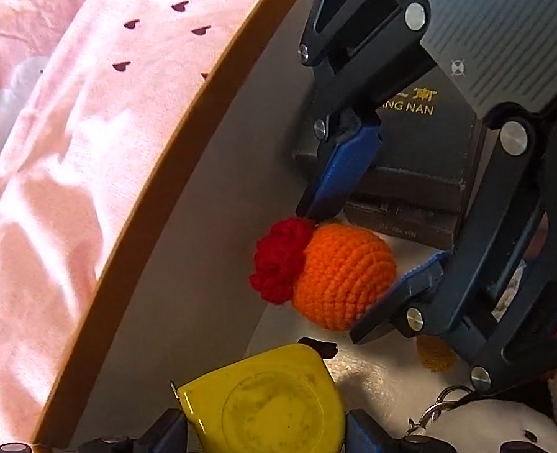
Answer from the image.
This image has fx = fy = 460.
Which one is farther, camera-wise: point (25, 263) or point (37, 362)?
point (25, 263)
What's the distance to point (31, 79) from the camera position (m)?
0.408
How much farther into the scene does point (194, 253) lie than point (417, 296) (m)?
0.039
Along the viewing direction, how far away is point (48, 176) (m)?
0.303
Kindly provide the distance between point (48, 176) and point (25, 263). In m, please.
0.066
